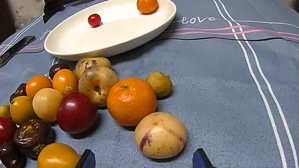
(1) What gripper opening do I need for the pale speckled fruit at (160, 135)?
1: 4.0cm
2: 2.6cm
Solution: 1: 4.0cm
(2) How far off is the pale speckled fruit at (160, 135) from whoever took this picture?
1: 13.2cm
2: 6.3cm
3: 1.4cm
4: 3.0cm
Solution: 1: 13.2cm
